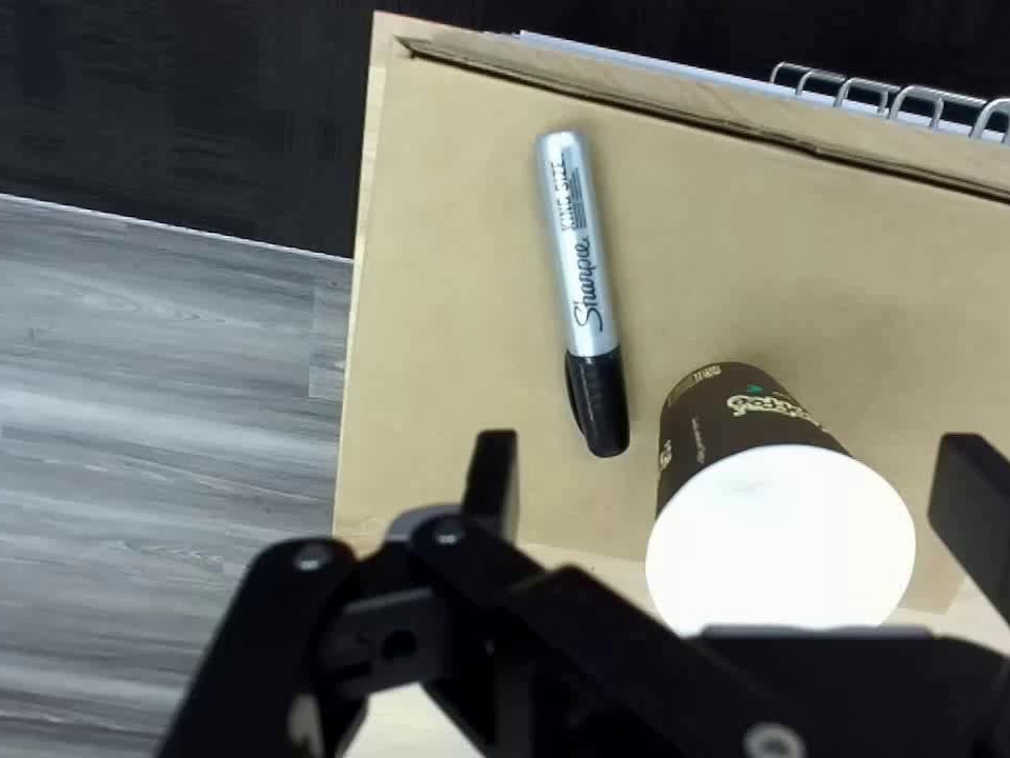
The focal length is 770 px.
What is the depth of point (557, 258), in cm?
31.1
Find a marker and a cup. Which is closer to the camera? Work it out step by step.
Marker: pixel (594, 382), depth ≈ 32.5 cm
Cup: pixel (782, 538), depth ≈ 25.3 cm
Compare the depths: 25.3 < 32.5
Closer to the camera: cup
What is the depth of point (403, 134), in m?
0.307
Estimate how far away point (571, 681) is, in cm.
8.3
